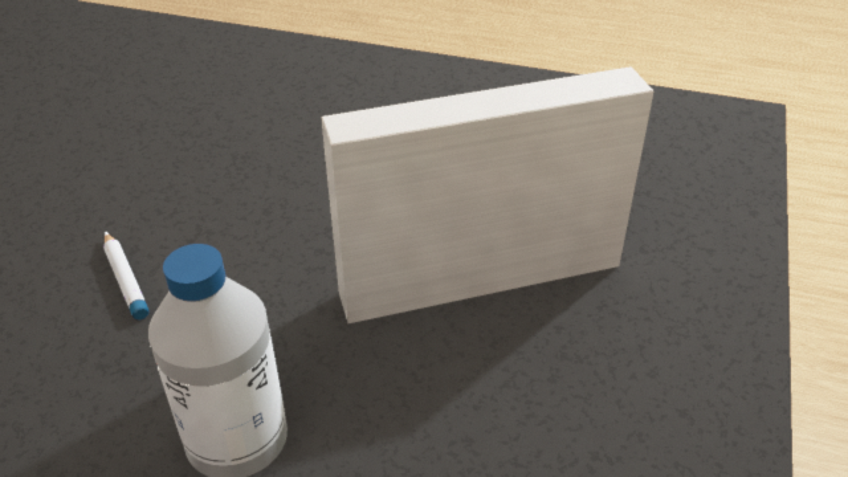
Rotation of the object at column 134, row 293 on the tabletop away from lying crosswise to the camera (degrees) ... 61 deg
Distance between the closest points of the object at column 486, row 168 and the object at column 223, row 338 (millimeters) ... 83 mm
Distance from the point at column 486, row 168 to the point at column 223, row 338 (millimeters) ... 205 mm
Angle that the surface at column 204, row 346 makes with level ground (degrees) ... 57 deg
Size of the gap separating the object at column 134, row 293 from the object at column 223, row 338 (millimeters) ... 97 mm
